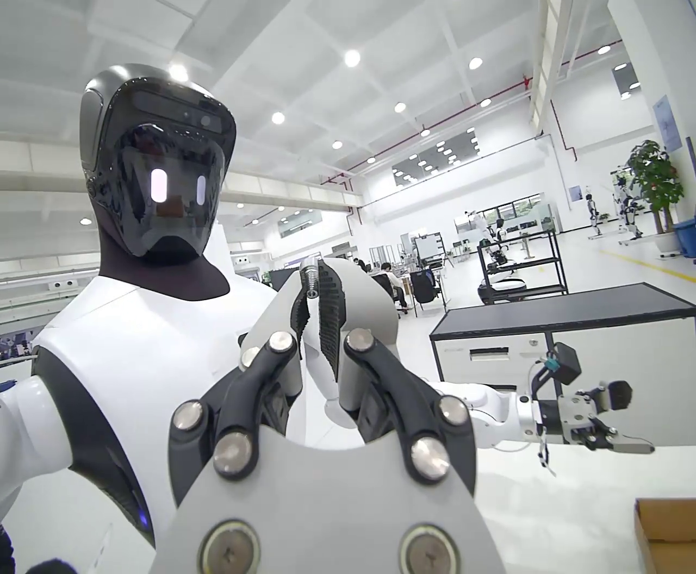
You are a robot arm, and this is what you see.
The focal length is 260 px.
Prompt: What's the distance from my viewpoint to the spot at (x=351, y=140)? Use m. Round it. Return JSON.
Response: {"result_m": 5.3}

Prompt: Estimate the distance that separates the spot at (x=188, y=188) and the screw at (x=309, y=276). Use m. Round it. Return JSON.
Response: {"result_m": 0.3}

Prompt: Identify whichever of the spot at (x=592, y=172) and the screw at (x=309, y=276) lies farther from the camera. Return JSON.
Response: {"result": "spot at (x=592, y=172)"}

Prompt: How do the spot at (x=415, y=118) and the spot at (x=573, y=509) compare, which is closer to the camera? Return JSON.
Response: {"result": "spot at (x=573, y=509)"}

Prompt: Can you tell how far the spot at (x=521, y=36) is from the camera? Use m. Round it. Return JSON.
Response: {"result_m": 3.3}

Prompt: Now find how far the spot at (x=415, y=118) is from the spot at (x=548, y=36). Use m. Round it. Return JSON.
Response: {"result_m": 2.4}

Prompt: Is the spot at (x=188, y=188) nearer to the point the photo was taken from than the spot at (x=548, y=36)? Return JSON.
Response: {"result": true}

